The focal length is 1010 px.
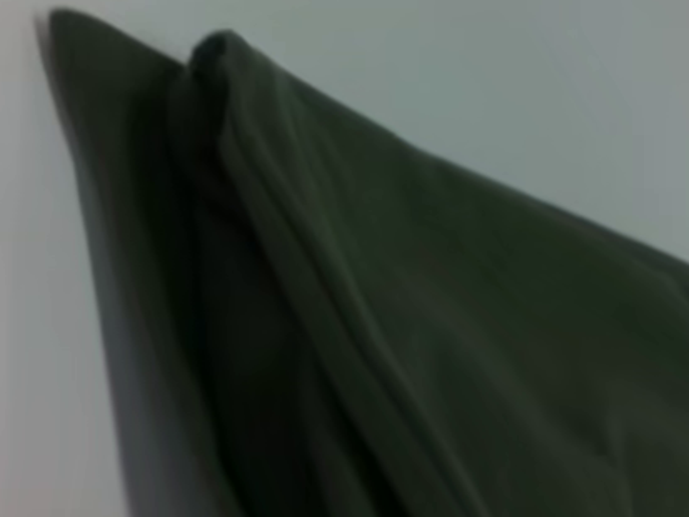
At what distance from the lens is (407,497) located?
24.1 centimetres

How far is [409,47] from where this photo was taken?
15.65 inches

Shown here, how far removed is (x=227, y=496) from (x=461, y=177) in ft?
0.596

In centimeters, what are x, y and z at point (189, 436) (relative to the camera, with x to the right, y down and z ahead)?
(-3.3, 3.8, 21.9)

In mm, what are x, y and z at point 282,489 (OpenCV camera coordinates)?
(-14, 51, 226)

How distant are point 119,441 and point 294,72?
157 mm

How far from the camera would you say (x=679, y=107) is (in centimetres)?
62.6

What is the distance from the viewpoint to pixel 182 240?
24.6 centimetres

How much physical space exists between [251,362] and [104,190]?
0.053m

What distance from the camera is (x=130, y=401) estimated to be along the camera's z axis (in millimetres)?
212

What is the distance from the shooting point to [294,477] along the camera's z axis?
229mm

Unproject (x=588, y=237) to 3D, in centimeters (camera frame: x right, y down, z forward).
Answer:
(9.7, -0.9, 41.2)

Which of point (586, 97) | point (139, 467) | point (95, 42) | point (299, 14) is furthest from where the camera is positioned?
point (586, 97)

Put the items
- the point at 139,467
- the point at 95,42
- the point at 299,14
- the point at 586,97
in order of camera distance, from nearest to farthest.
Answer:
the point at 139,467 → the point at 95,42 → the point at 299,14 → the point at 586,97

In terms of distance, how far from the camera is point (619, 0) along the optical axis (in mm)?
657

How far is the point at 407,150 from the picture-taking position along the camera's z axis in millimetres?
349

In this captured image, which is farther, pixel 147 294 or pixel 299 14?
pixel 299 14

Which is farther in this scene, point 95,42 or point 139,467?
point 95,42

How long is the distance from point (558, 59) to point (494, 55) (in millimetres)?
73

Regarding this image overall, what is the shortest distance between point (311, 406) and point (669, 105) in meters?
0.443

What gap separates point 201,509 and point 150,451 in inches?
0.63

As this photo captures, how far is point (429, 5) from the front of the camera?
43.3 centimetres

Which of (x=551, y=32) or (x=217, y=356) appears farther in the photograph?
(x=551, y=32)
